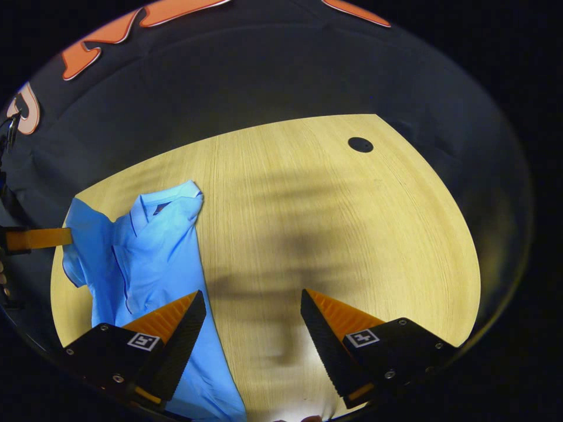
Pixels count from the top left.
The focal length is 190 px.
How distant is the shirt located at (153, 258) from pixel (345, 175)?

Just about 36.6 cm.

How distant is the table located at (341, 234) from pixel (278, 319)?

Just about 15.2 cm.

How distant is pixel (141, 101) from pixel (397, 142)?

Just about 58.7 cm.

